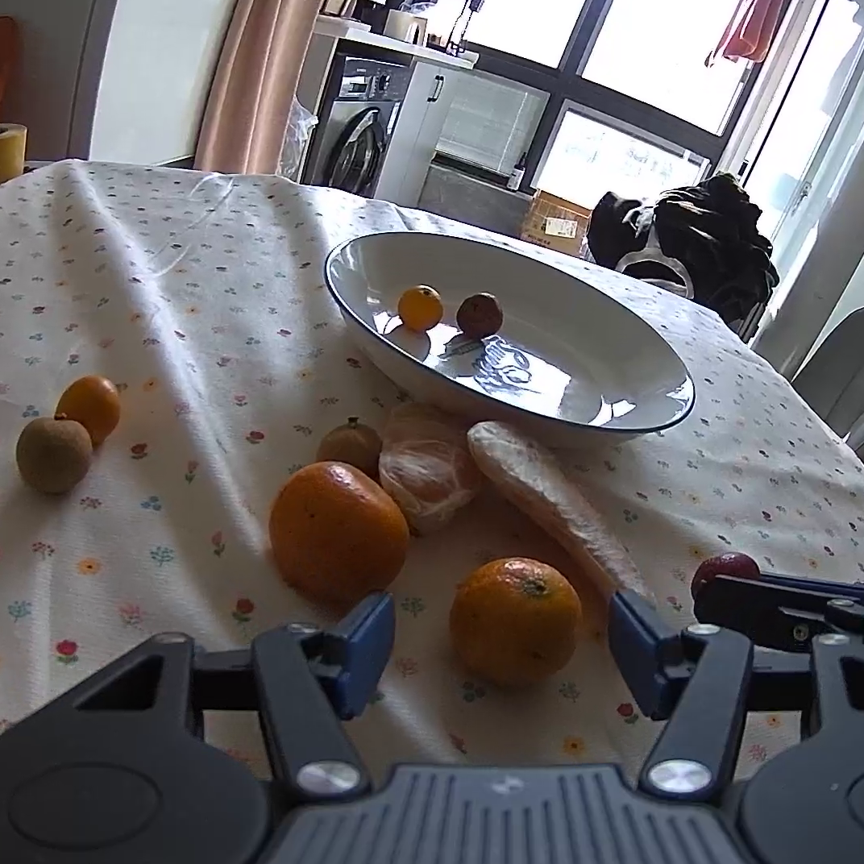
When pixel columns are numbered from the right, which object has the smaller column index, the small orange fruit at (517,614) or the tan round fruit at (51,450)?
The small orange fruit

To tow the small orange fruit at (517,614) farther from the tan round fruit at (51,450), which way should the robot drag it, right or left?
Right

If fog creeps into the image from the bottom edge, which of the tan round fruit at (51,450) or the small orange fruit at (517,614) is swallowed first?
The small orange fruit

